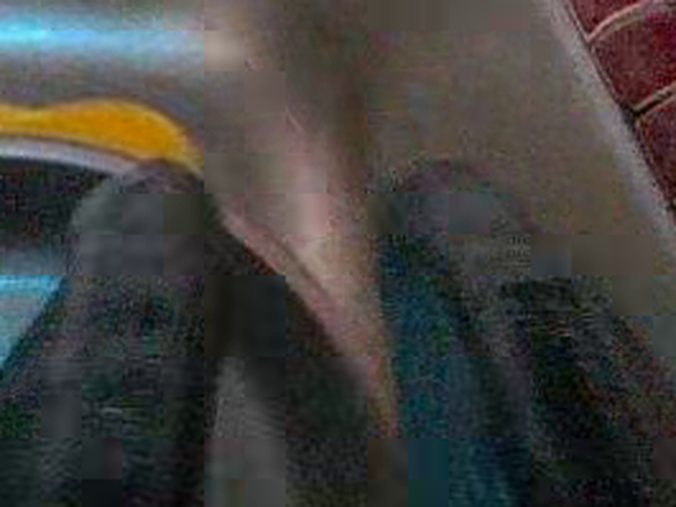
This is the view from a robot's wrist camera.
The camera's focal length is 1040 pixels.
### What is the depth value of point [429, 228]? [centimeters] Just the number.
8.7

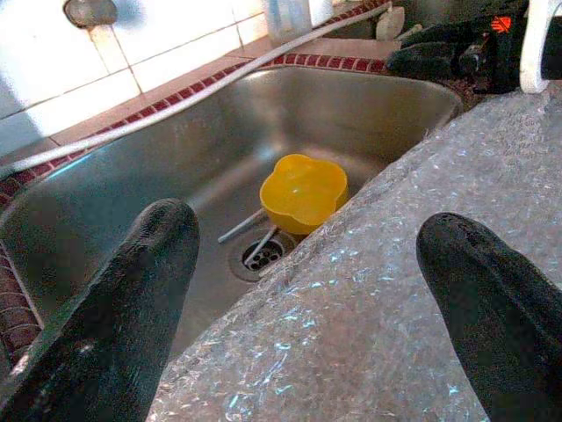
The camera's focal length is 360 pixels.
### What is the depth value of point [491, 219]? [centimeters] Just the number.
16.6

